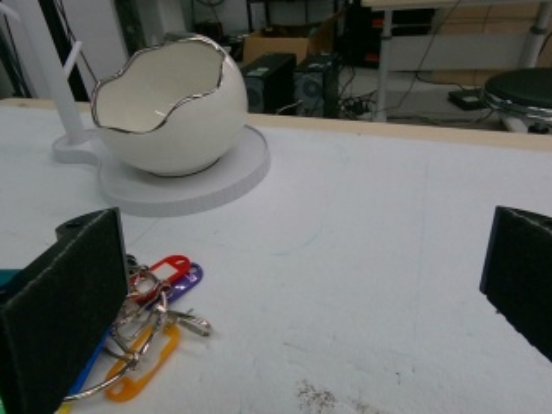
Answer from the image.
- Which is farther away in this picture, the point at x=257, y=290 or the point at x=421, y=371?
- The point at x=257, y=290
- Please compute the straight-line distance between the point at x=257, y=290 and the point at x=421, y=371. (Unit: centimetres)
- 10.1 cm
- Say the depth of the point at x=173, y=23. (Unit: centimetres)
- 276.5 cm
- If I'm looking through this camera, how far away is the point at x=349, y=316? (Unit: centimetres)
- 21.5 cm
